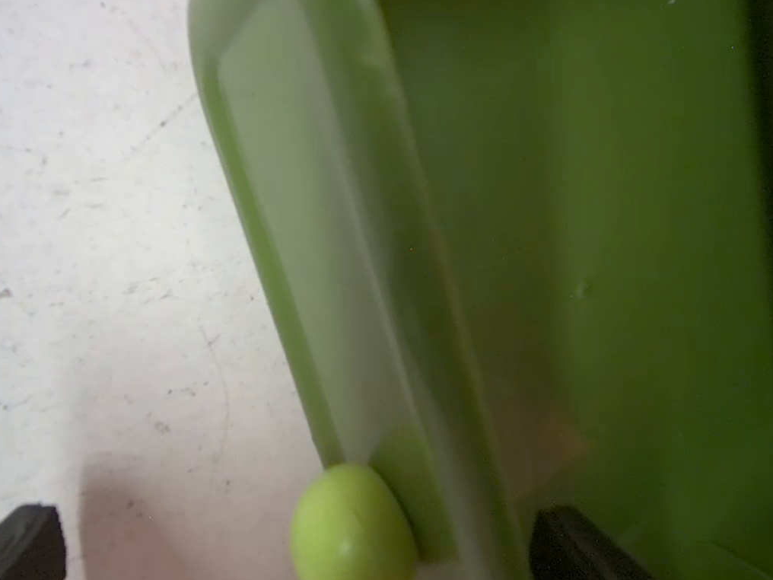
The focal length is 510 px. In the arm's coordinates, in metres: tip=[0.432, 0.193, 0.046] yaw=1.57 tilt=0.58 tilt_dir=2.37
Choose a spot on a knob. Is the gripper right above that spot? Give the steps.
Knob: pixel (350, 540)
Where the gripper would land: (315, 539)
Gap right in the picture ≈ 0.003 m
Gap up in the picture ≈ 0.003 m
Picture right, in the arm's axes = (cos(yaw), sin(yaw)) = (cos(1.57), sin(1.57)) = (0.001, 1.000)
Picture up, in the arm's axes = (-sin(yaw), cos(yaw)) = (-1.000, 0.001)
Move = gap right * picture right + gap up * picture up = 0.003 * (0.001, 1.000) + 0.003 * (-1.000, 0.001) = (-0.003, 0.003) m
Goal = tip + move = (0.432, 0.193) + (-0.003, 0.003) = (0.429, 0.196) m
Distance to move = sqrt((-0.003)^2 + 0.003^2) = 0.004 m
Lined up (within 0.02 m)? 0.004 < 0.02, so yes
